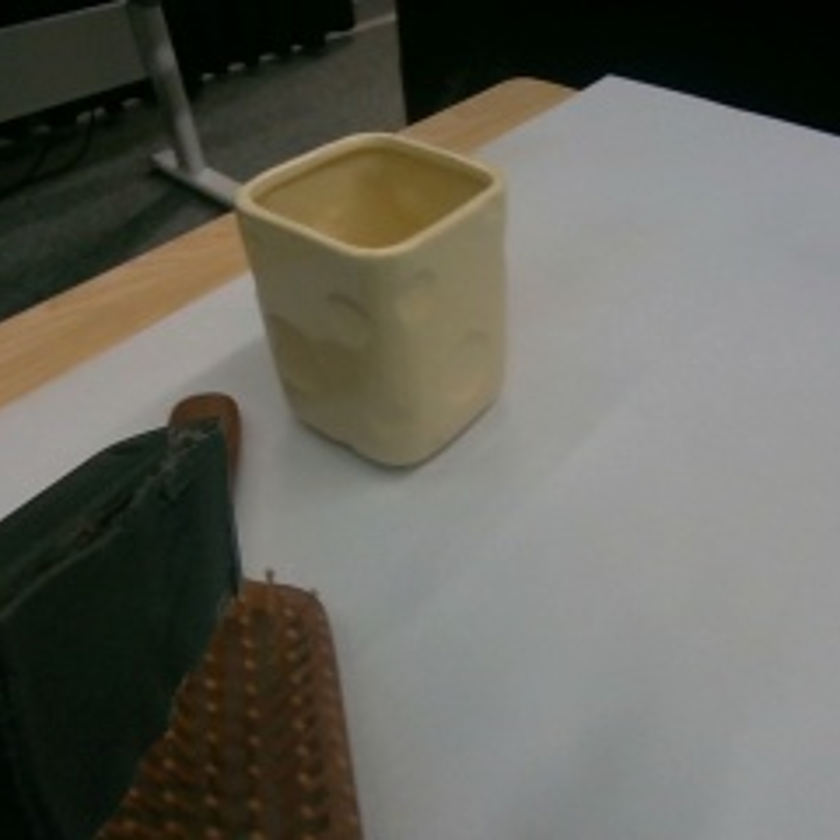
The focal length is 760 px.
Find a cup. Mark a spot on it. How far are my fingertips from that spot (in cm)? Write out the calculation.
Where the fingertips would meet: pixel (608, 464), depth ≈ 11.2 cm
Cup: pixel (372, 218), depth ≈ 33.4 cm
Ahead = object depth − fingertip depth = 33.4 − 11.2 = 22.2 cm
Right of the fingertips ≈ -8.3 cm
Down from the fingertips ≈ -9.5 cm
Straight-line distance = √(ahead² + right² + down²) = √(22.2² + (-8.3)² + (-9.5)²) = 25.5 cm
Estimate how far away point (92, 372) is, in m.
0.37
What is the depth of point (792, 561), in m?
0.30
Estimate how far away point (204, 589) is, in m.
0.09
